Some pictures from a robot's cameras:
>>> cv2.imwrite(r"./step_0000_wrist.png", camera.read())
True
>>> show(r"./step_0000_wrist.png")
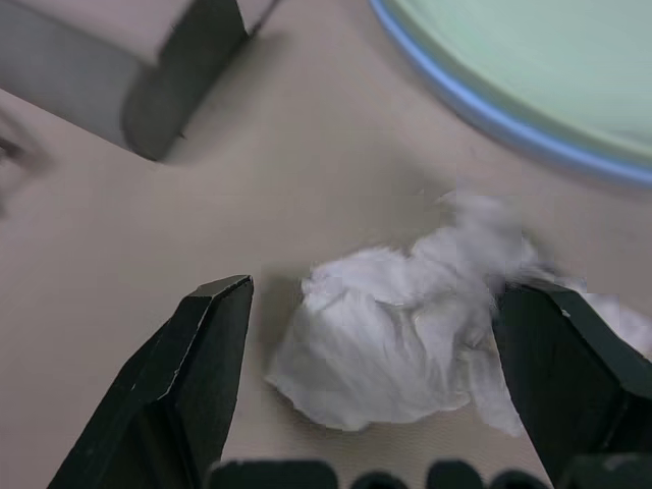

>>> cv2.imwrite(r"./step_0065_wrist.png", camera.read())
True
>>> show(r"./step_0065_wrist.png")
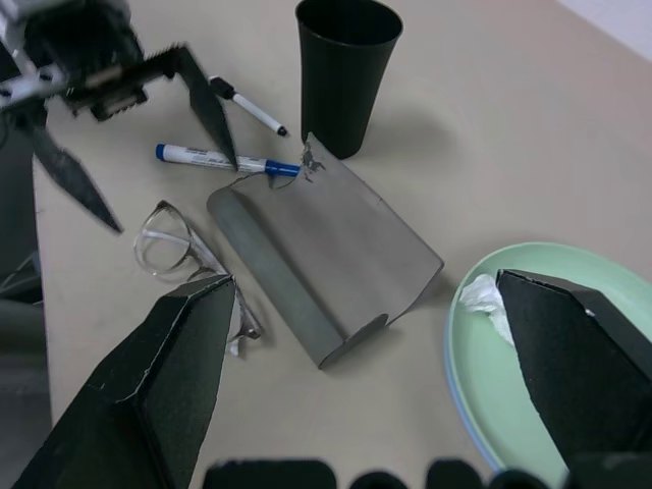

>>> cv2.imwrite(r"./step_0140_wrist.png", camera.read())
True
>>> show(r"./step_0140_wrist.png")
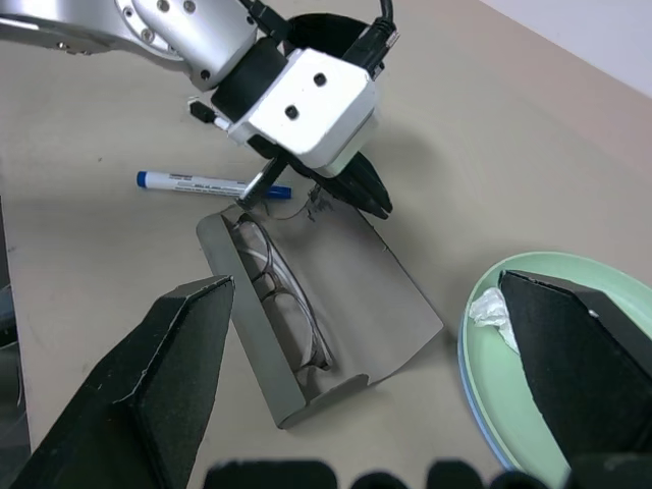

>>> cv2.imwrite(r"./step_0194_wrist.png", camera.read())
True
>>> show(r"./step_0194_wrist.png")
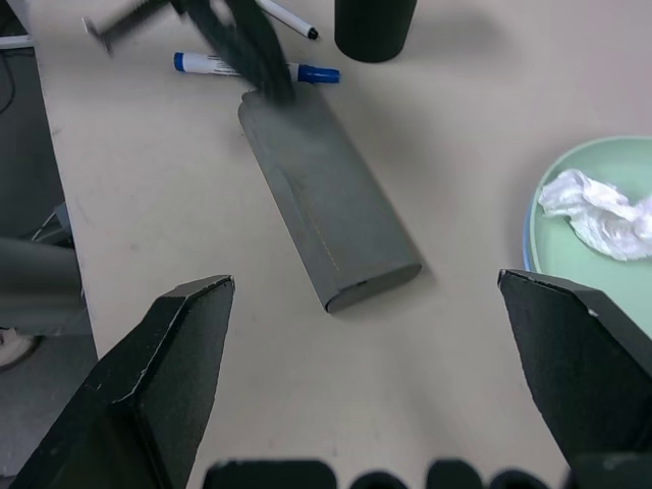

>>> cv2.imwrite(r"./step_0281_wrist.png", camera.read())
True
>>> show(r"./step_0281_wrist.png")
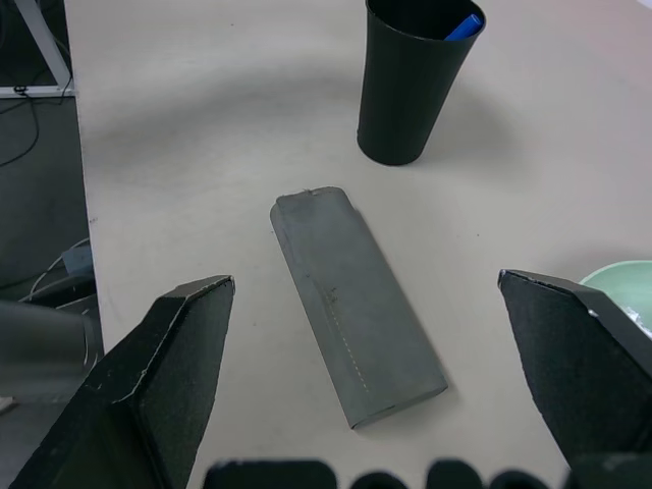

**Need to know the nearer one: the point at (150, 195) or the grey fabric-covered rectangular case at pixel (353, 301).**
The grey fabric-covered rectangular case at pixel (353, 301).

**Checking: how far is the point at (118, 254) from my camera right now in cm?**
Roughly 27.4 cm.

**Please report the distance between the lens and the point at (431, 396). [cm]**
22.5 cm, roughly.

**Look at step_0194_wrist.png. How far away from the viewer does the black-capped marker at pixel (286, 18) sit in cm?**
Roughly 33.6 cm.

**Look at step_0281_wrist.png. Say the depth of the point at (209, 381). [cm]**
Estimated at 8.8 cm.

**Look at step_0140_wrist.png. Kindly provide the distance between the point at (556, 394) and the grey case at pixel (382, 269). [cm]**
Looks like 21.4 cm.

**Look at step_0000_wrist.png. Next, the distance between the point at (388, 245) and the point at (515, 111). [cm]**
That's roughly 4.9 cm.

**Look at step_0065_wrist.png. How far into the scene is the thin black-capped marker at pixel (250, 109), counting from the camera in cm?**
Roughly 38.7 cm.

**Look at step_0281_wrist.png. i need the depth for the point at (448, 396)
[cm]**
Somewhere near 23.4 cm.

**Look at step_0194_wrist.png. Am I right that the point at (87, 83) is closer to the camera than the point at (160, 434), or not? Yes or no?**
No.

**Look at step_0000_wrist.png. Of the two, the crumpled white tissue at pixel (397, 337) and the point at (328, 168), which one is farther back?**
The point at (328, 168) is the more distant one.

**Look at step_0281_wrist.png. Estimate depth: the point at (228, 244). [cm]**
Around 28.4 cm.

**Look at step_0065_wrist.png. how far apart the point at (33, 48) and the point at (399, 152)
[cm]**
About 28.4 cm apart.

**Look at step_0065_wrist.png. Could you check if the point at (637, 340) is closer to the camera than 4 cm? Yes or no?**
No.

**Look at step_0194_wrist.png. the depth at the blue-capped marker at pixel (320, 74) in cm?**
Depth: 29.9 cm.

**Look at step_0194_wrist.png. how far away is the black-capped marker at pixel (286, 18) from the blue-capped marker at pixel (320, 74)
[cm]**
Roughly 7.9 cm in a straight line.

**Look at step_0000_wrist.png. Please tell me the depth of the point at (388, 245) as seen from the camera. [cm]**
Approximately 11.5 cm.

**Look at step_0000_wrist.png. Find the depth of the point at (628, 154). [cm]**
The depth is 10.5 cm.

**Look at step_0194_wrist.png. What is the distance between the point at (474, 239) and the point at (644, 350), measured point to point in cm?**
19.2 cm or so.

